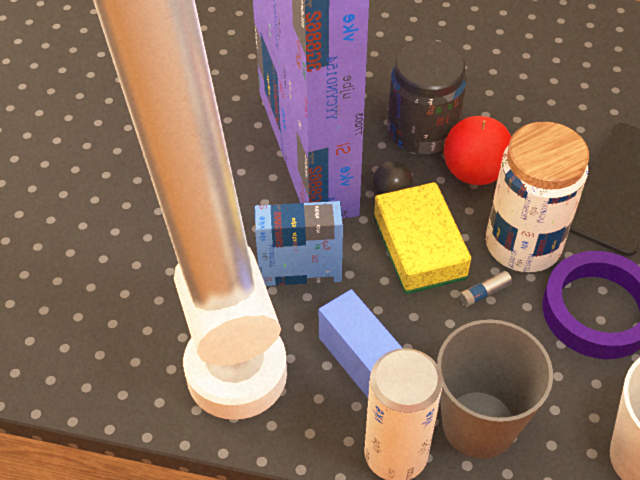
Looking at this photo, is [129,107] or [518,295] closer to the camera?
[129,107]

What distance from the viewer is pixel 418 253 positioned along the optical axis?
0.907 m

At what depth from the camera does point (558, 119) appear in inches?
41.49

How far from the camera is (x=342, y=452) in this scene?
32.62 inches

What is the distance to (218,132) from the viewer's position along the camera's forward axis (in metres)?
0.603

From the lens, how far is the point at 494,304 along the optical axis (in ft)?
3.003

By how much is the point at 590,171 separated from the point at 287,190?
0.308m

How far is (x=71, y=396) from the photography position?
0.861 m

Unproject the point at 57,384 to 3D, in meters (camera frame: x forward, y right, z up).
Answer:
(0.868, -0.231, -0.127)

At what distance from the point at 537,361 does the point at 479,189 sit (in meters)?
0.260

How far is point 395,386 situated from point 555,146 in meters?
0.272

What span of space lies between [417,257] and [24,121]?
456mm

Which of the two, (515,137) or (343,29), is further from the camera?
(515,137)

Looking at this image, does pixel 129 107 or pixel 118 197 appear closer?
pixel 129 107

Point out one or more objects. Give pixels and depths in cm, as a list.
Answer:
- ball [392, 177]: 95.8 cm
- box [299, 242]: 87.6 cm

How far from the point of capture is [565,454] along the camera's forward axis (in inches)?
32.54

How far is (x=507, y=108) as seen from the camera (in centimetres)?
106.4

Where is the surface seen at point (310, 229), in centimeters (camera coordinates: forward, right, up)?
(86.1, -0.8, 0.9)
